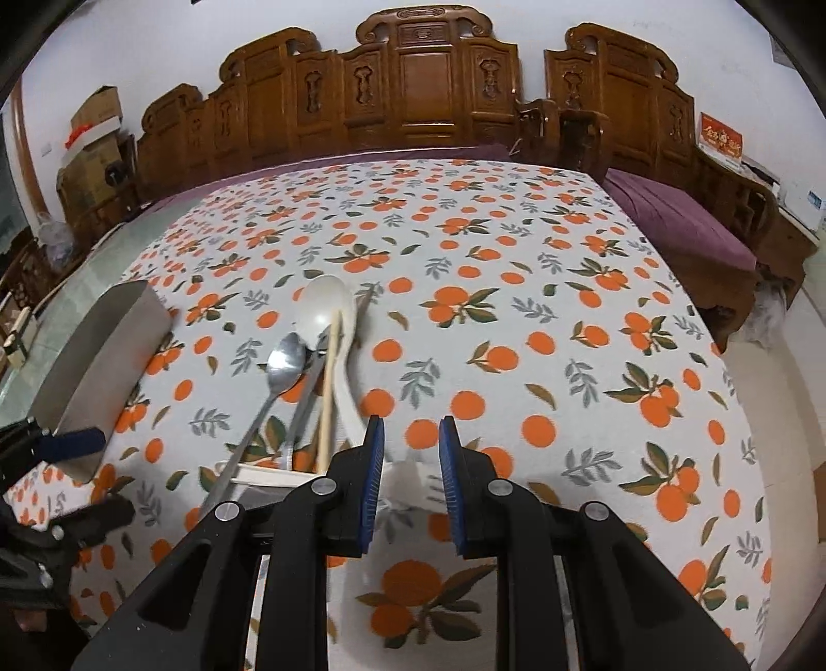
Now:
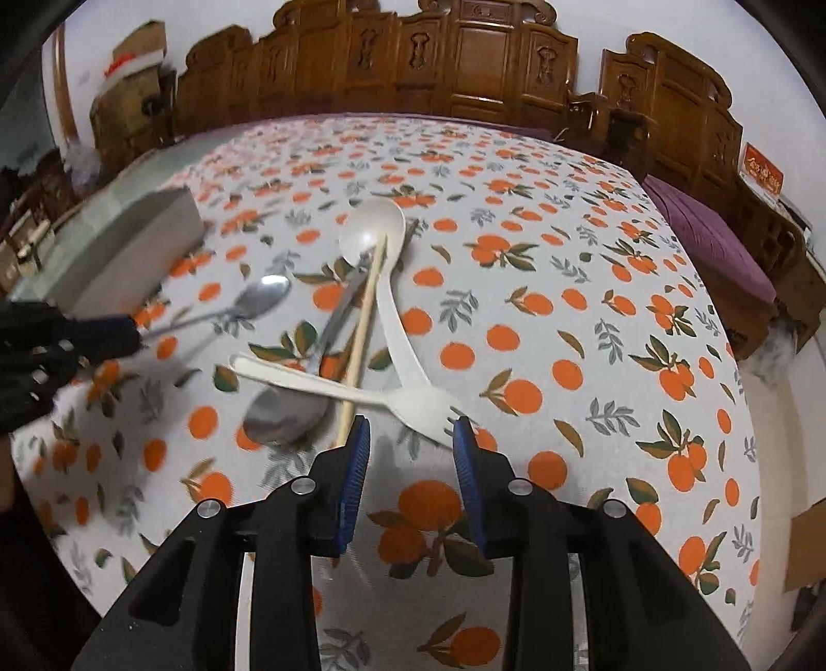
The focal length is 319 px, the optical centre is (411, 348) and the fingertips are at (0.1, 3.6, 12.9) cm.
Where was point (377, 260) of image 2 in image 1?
[333, 342]
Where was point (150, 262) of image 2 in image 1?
[125, 363]
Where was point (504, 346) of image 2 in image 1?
[469, 413]
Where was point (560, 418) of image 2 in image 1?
[535, 480]
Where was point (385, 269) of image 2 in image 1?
[342, 350]
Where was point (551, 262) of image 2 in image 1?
[513, 305]
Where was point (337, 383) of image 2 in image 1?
[309, 474]
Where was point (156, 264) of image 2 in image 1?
[130, 363]
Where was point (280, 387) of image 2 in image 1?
[258, 486]
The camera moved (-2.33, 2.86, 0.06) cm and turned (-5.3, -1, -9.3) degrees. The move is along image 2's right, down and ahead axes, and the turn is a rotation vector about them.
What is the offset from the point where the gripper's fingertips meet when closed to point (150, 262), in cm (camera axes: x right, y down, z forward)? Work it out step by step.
Match in image 1: (125, 363)
Lens distortion: too large to triangulate
Depth by eye ≈ 20.3 cm
Right of the camera ≈ -23.0 cm
Down from the camera ≈ -7.6 cm
Offset = (right, down, depth) - fingertips = (-23.0, -7.6, 20.3) - (0.1, 3.6, 12.9) = (-23.1, -11.2, 7.4) cm
Between the fingers? no
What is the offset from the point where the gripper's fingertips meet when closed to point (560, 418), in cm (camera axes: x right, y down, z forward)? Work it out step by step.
Match in image 1: (535, 480)
Lens distortion: too large to triangulate
Depth by eye ≈ 15.6 cm
Right of the camera ≈ 8.1 cm
Down from the camera ≈ 3.8 cm
Offset = (right, down, depth) - fingertips = (8.1, 3.8, 15.6) - (0.1, 3.6, 12.9) = (8.0, 0.2, 2.7) cm
Between the fingers? no
